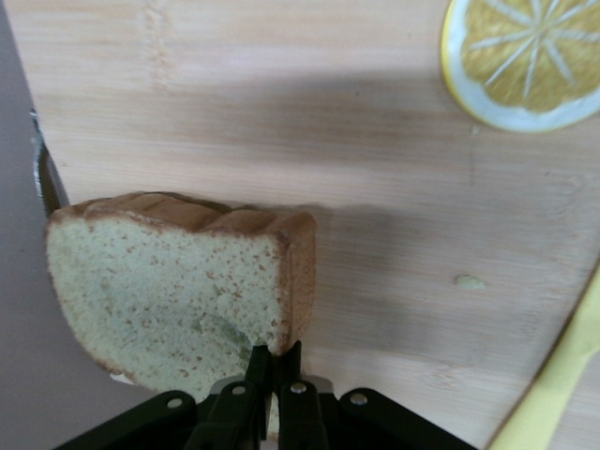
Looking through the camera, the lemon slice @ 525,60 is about 11.2 centimetres away.
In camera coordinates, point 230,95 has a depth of 14.3 centimetres.
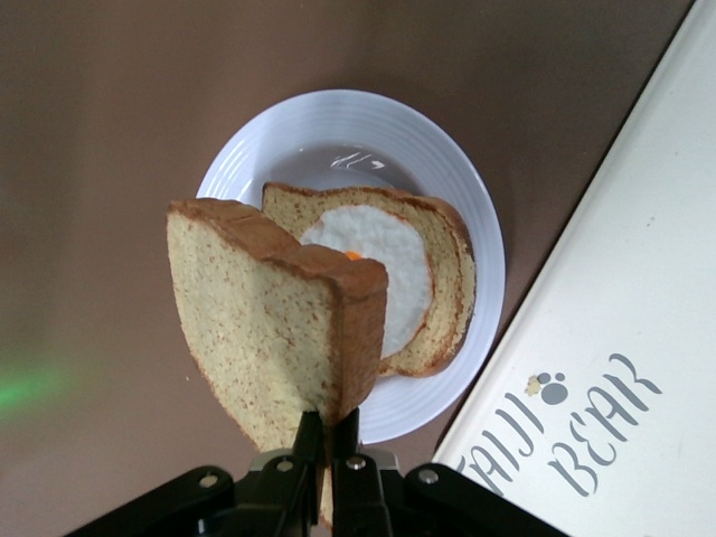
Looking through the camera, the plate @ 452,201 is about 23.8 centimetres away.
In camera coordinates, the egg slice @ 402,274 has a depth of 23.2 centimetres.
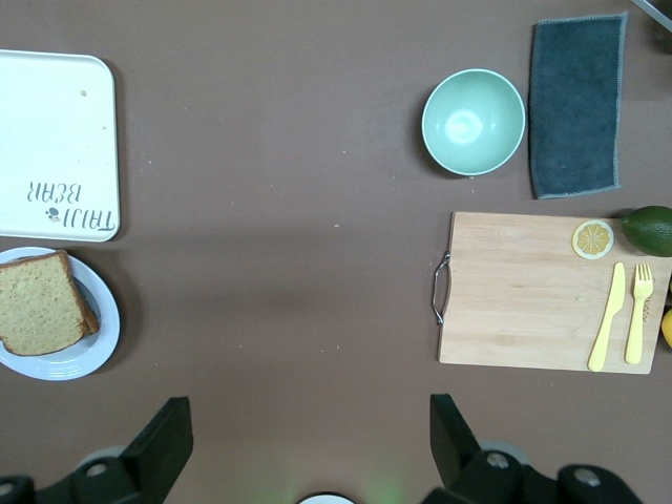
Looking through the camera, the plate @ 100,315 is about 61.6 centimetres away.
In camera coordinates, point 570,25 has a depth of 53.8 centimetres.
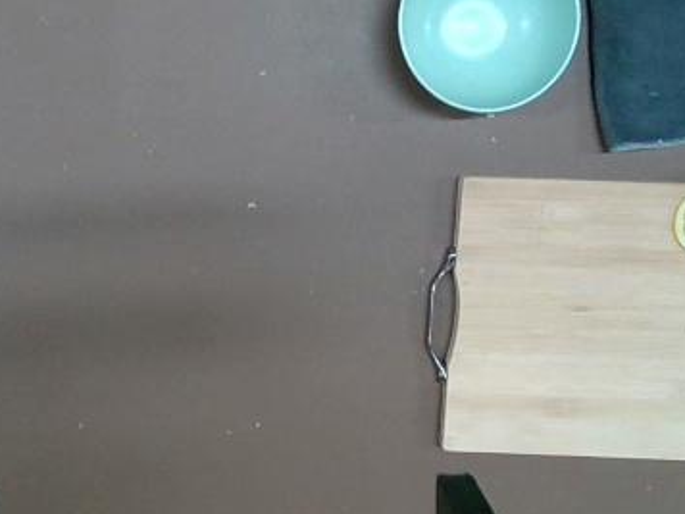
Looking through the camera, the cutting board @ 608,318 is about 64.8 centimetres away.
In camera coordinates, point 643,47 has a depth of 60.7 centimetres.
